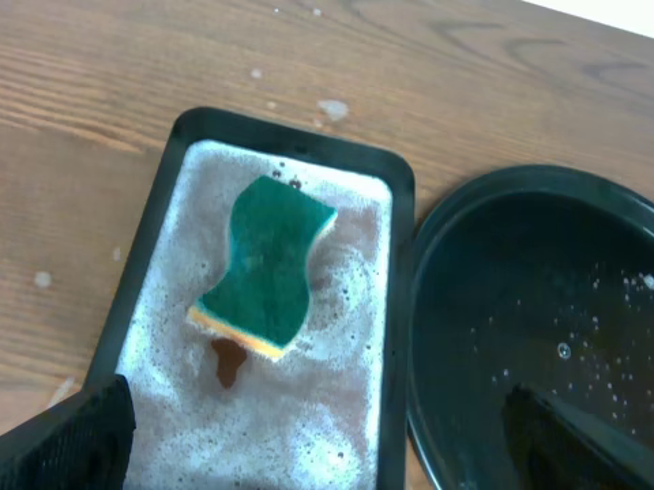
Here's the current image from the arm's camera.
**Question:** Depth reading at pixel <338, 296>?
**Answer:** approximately 327mm

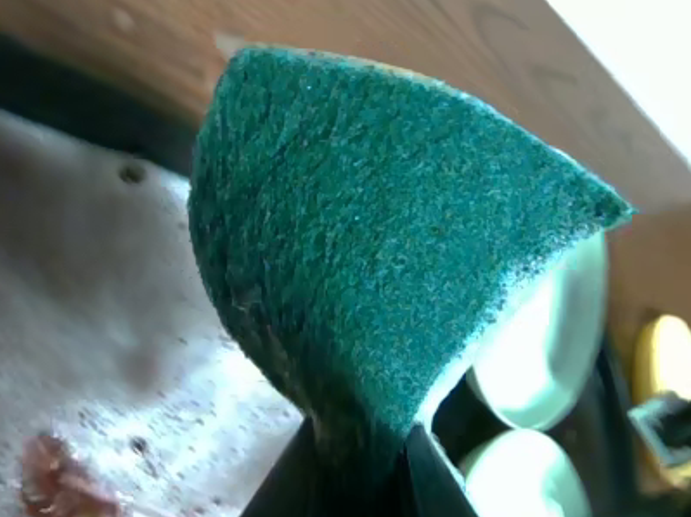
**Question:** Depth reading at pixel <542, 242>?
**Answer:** approximately 90mm

